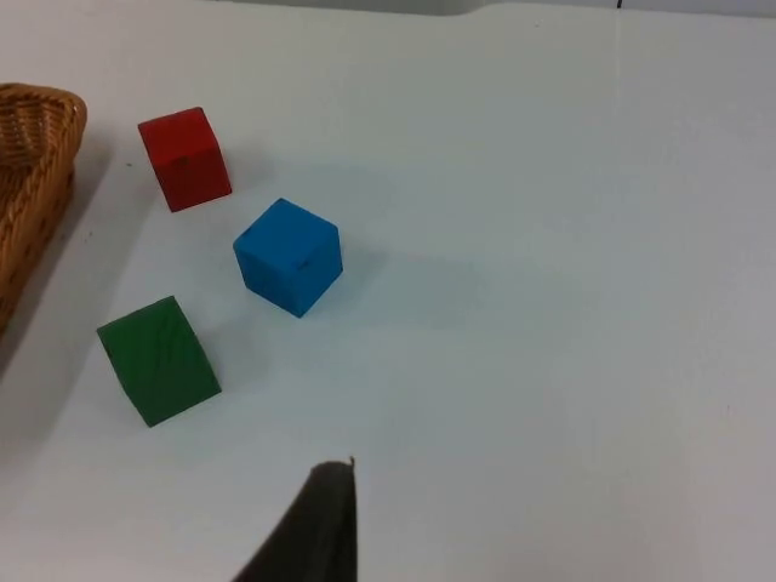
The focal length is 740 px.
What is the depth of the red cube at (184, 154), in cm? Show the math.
Physical size ≈ 6.7 cm
Edges: (171, 114), (200, 202)
Size in the image = sqrt((200 - 171)^2 + (202 - 114)^2) = 93 px
Distance = focal length * physical size / size in the image = 740 * 6.7 / 93 = 53.3 cm
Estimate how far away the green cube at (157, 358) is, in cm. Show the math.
Physical size ≈ 6.8 cm
Edges: (134, 312), (183, 410)
Size in the image = sqrt((183 - 134)^2 + (410 - 312)^2) = 110 px
Distance = focal length * physical size / size in the image = 740 * 6.8 / 110 = 45.7 cm
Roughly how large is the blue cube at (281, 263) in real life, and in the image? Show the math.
Physical size ≈ 7.0 cm
Edges: (256, 292), (322, 219)
Size in the image = sqrt((322 - 256)^2 + (292 - 219)^2) = 98 px
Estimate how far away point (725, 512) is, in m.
0.416
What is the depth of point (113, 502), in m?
0.432
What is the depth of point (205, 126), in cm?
54.5
